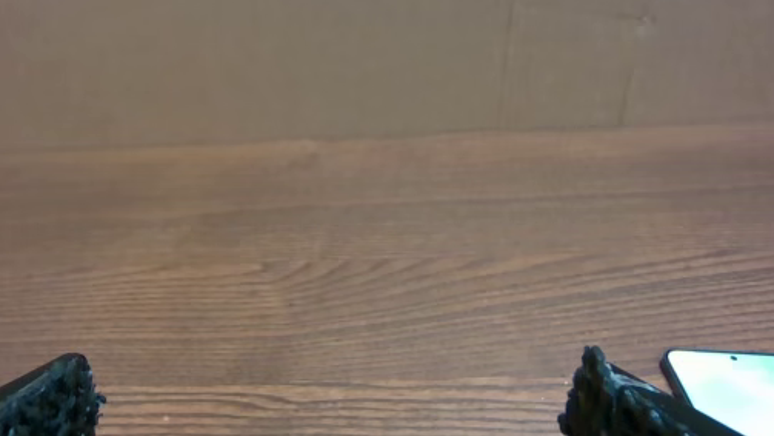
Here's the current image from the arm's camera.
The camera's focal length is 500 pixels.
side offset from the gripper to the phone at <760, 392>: Right: 22.7 centimetres
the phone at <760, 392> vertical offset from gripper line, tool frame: Down: 13.4 centimetres
